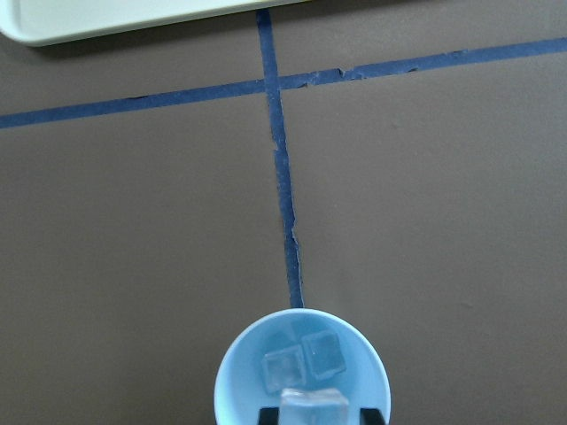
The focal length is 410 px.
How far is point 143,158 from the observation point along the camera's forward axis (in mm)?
285

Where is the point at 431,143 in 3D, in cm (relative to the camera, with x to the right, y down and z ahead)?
(9.9, -4.5, 27.5)

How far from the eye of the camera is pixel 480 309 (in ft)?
0.854

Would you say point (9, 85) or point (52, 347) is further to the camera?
point (9, 85)

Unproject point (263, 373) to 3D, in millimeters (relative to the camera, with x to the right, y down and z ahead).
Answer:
(-13, 98, 248)

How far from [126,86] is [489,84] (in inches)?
9.93

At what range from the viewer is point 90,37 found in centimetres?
29.4

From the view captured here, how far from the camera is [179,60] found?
29.2 cm

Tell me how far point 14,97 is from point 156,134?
11.0 centimetres

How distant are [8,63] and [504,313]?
1.266 ft

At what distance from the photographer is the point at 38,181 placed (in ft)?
0.942

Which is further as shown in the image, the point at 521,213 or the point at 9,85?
the point at 9,85

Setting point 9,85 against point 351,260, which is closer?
point 351,260

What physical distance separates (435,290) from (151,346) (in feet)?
0.616

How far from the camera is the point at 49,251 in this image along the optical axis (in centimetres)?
28.1

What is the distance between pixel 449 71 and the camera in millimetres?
280

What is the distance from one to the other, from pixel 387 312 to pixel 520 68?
0.188 meters

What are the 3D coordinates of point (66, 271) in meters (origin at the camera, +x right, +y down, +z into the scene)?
(-0.149, 0.041, 0.278)

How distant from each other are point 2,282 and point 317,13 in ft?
0.945

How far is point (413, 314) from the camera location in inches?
10.32

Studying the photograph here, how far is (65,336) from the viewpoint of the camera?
0.273m
